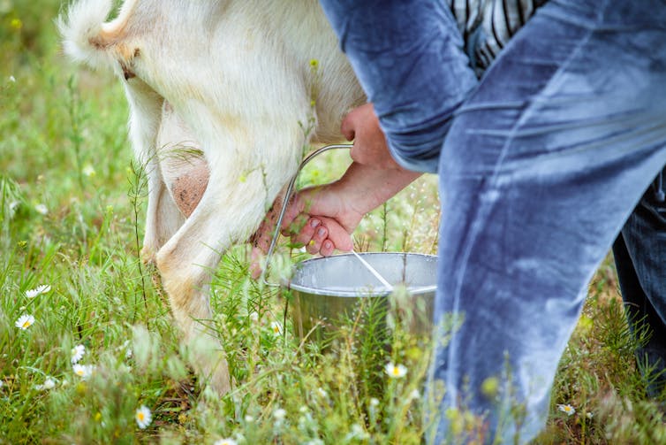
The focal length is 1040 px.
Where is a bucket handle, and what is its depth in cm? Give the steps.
Position in the image: (287, 203)
Opposite edges: (261, 280), (326, 145)
Size in the image = sqrt((326 - 261)^2 + (280 - 145)^2) = 150 px
True size ≈ 26.9 cm
Depth = focal length * true size / size in the image = 1040 * 26.9 / 150 = 186.5 cm
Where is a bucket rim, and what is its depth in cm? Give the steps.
Position in the image: (359, 293)
Opposite edges: (285, 286), (435, 284)
Size in the image = sqrt((435 - 285)^2 + (286 - 284)^2) = 150 px
True size ≈ 24.5 cm
Depth = focal length * true size / size in the image = 1040 * 24.5 / 150 = 169.9 cm
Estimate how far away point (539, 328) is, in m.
1.470
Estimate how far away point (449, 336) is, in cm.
145.5
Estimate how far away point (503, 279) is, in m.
1.464
